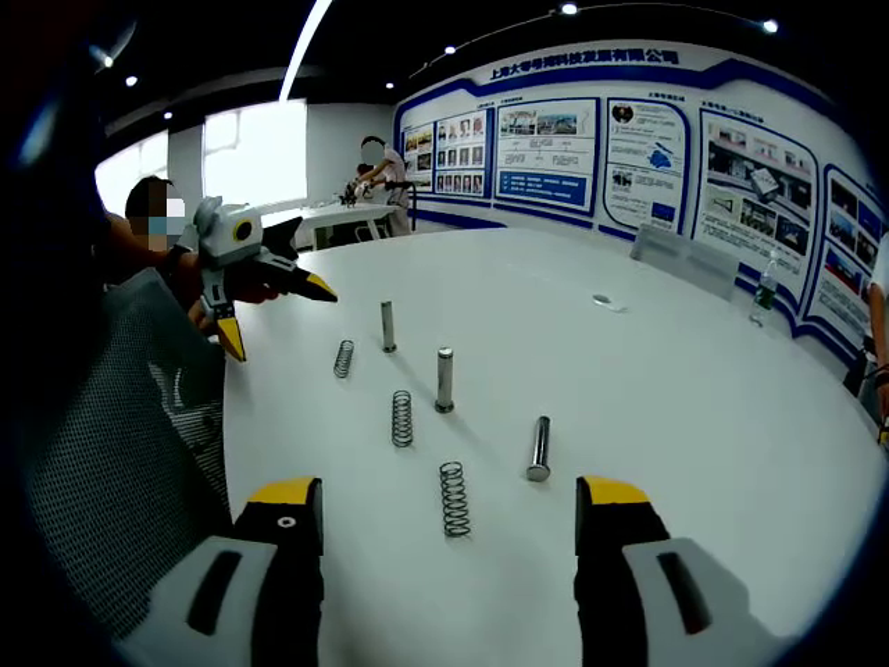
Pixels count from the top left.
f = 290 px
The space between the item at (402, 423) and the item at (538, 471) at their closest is 3.6 inches.
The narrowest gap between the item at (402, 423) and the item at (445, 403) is 0.8 inches.
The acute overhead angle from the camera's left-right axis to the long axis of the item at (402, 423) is 83°.
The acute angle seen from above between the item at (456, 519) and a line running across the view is 87°.
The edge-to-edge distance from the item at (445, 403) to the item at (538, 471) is 2.8 inches.
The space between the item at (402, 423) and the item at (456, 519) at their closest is 1.3 inches.
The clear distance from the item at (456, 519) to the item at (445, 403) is 2.1 inches.
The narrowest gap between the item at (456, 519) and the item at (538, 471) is 1.7 inches.
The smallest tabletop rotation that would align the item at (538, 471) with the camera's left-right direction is 76°.
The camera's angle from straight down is 61°.
